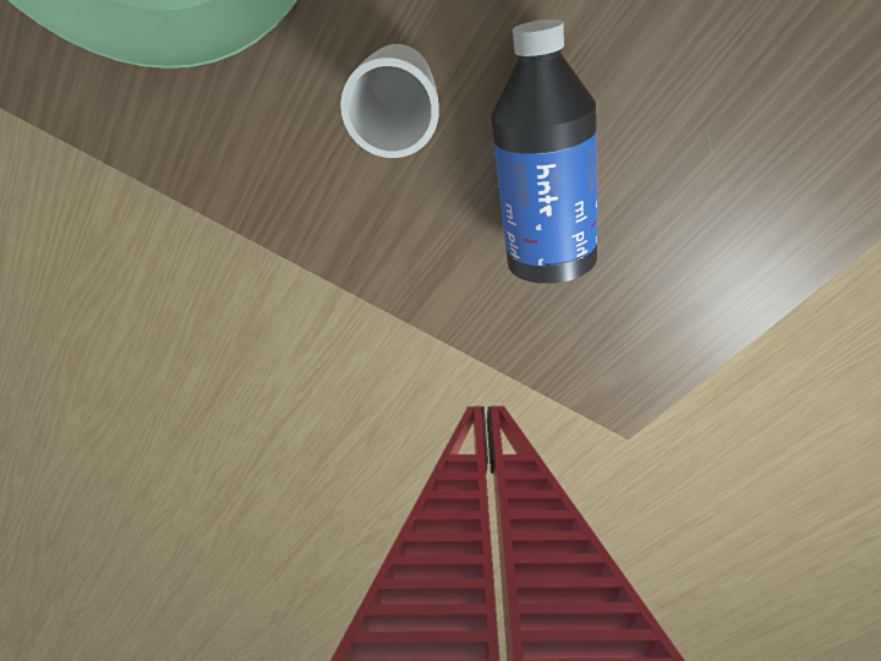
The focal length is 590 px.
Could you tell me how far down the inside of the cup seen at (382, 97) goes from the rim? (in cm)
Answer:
6 cm.
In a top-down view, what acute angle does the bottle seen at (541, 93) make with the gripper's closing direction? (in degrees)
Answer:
81 deg.
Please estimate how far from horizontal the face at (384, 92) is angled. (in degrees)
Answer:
0 deg.
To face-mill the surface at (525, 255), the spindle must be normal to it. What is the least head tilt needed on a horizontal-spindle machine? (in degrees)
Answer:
51 deg.
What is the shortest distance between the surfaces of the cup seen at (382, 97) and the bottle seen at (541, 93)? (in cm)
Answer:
4 cm.
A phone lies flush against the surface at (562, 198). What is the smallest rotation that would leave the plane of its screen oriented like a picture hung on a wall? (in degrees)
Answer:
80 deg.
